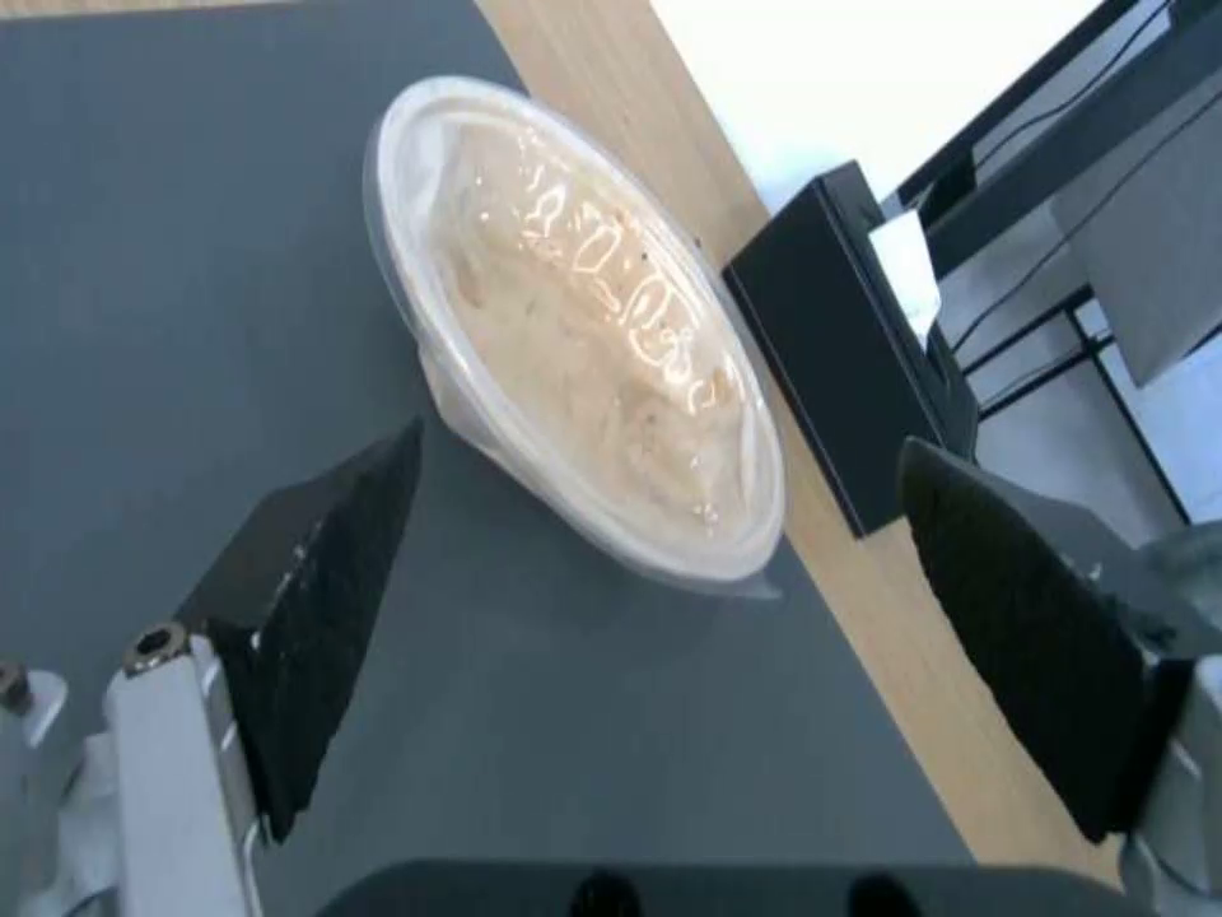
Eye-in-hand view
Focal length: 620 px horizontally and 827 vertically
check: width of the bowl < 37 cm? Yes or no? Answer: yes
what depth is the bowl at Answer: 30.2 cm or so.
